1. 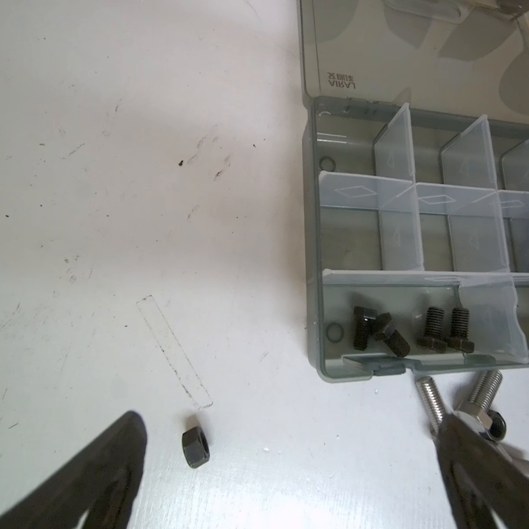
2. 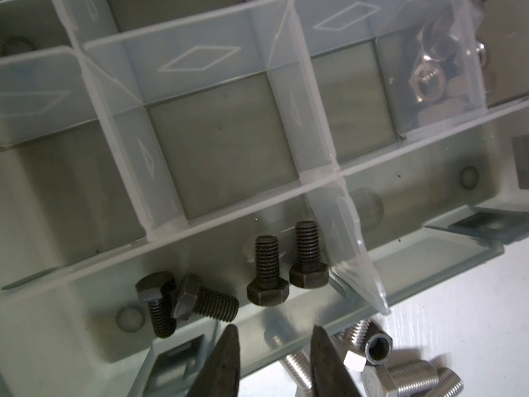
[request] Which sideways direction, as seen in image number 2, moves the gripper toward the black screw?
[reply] left
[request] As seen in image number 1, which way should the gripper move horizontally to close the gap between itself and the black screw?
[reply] right
